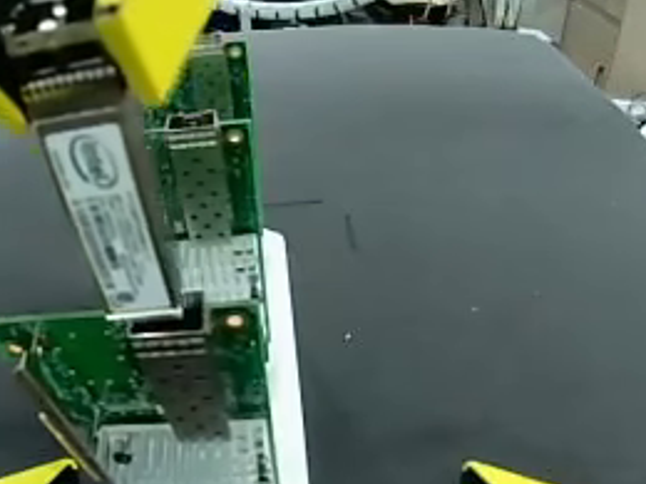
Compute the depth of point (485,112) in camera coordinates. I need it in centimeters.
Roughly 48.3 cm.
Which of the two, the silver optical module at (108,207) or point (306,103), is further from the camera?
Point (306,103).
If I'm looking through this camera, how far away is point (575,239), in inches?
Roughly 13.9 in.
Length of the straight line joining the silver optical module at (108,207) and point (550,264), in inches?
Roughly 12.5 in.
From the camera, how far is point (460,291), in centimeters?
Roughly 31.3 cm.
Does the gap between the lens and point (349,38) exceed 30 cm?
Yes.
